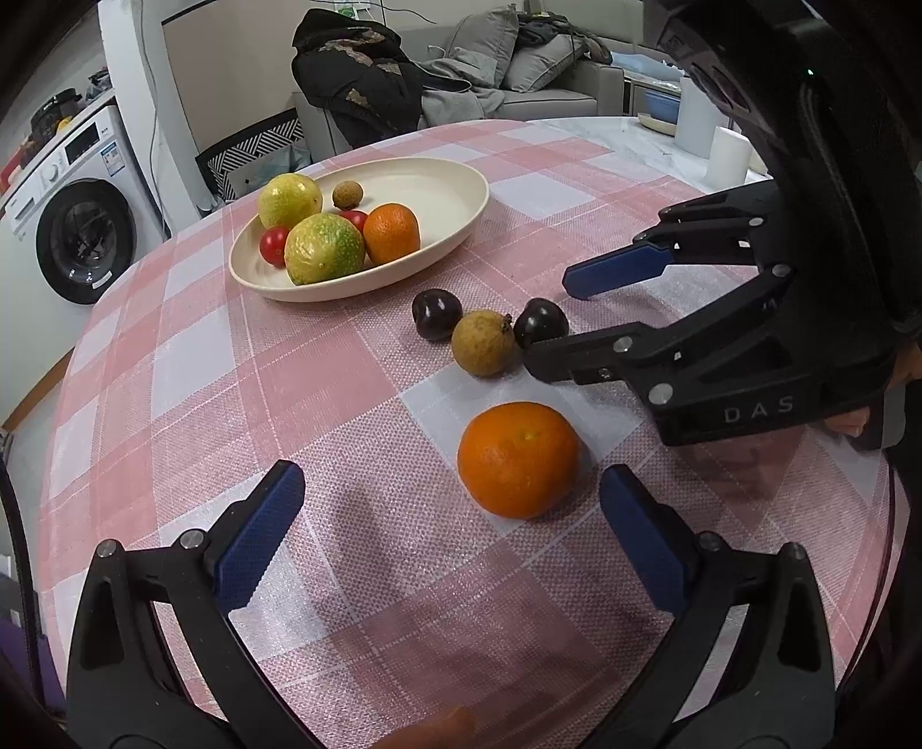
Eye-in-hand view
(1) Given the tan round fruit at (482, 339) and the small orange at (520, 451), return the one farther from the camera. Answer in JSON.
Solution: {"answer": "tan round fruit"}
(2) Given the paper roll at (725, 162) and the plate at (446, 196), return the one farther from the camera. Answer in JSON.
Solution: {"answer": "paper roll"}
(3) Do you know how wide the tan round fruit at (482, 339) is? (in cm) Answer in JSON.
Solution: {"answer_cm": 2.6}
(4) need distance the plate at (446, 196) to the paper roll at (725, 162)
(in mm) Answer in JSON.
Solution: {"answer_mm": 597}
